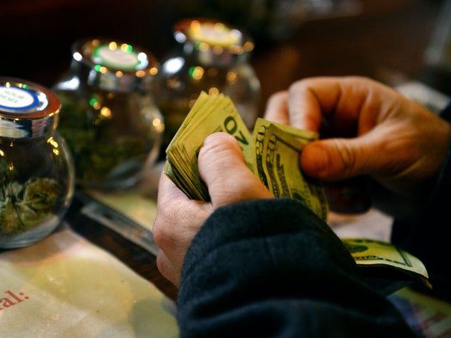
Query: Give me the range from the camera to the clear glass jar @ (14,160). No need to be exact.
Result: Maybe 65 cm.
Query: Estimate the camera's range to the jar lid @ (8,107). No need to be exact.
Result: Around 64 cm.
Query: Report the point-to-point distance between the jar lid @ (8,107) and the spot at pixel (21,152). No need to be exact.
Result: Looks like 4 cm.
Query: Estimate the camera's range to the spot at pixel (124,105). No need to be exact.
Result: Depth: 79 cm.
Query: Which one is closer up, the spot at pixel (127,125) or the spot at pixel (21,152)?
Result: Pretty sure it's the spot at pixel (21,152).
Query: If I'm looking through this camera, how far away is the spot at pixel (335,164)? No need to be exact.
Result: About 72 cm from the camera.
